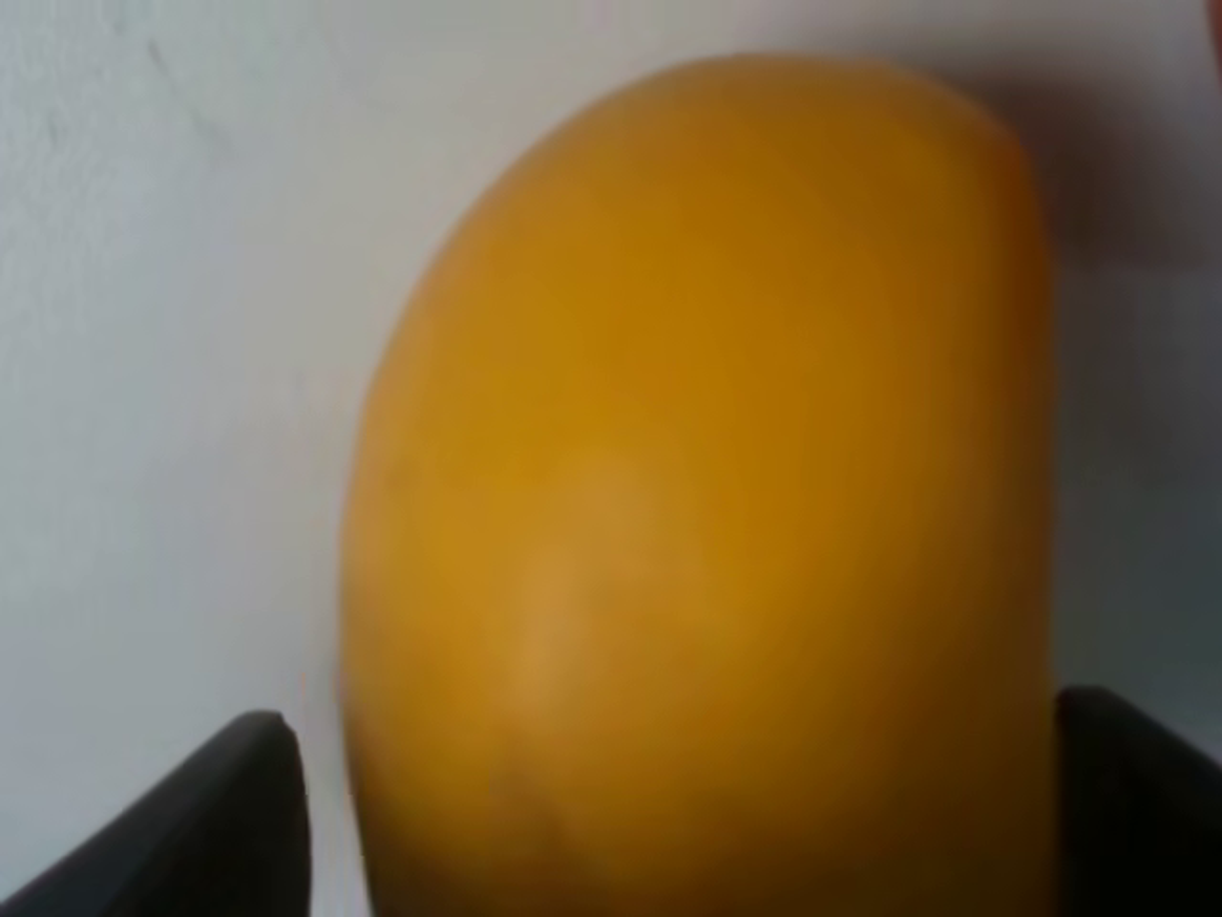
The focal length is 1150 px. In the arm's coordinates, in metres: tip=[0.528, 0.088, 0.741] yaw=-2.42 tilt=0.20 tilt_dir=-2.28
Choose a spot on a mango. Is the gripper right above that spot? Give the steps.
Mango: at (707, 518)
Going straight down, the gripper lands at: (615, 650)
Error right in the picture ≈ -0.004 m
Error up in the picture ≈ 0.041 m
Picture right, in the arm's axes = (cos(yaw), sin(yaw)) = (cos(-2.42), sin(-2.42)) = (-0.751, -0.661)
Picture up, in the arm's axes = (-sin(yaw), cos(yaw)) = (0.661, -0.751)
Move = error right × picture right + error up × picture up = -0.004 × (-0.751, -0.661) + 0.041 × (0.661, -0.751) = (0.030, -0.028) m
New position = tip + move = (0.528, 0.088) + (0.030, -0.028) = (0.558, 0.060) m
Distance to move = √(0.030² + (-0.028)²) = 0.041 m
Lined up (within 0.02 m)? 0.041 ≥ 0.02, so no
